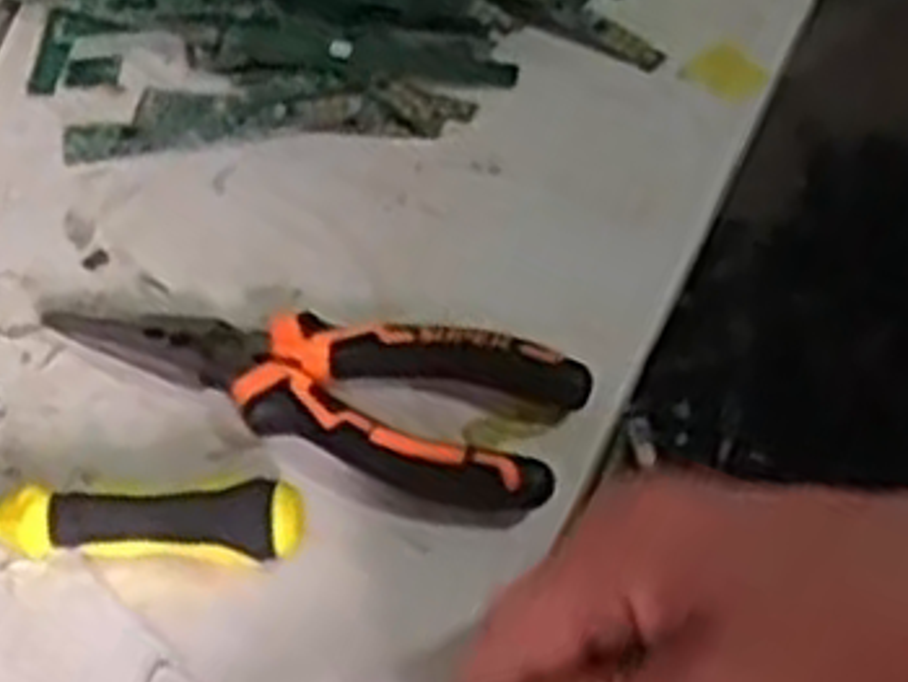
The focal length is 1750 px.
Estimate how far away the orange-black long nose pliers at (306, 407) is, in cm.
51.0
